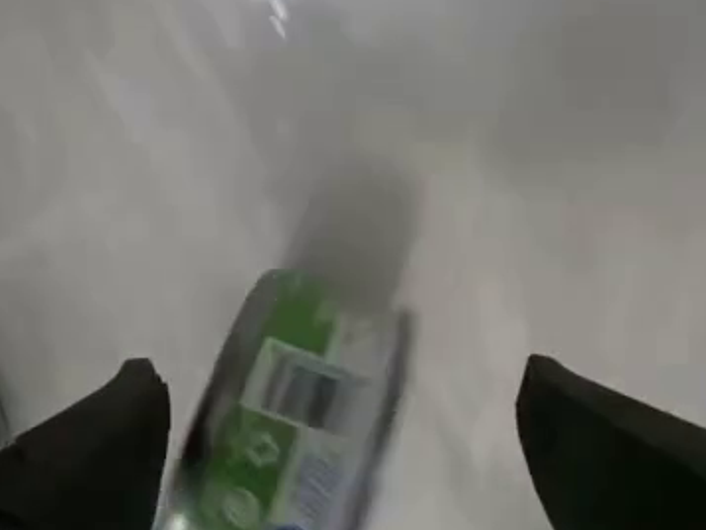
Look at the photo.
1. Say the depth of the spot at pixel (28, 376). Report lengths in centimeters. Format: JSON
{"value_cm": 19.8}
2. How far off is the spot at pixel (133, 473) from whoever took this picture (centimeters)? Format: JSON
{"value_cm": 8.3}
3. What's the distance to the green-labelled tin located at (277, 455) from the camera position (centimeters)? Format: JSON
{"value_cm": 9.9}
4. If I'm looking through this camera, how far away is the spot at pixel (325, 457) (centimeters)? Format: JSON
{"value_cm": 10.1}
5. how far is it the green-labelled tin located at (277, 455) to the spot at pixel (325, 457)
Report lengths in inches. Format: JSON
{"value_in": 0.3}
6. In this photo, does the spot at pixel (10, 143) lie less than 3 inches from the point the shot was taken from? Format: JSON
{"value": false}
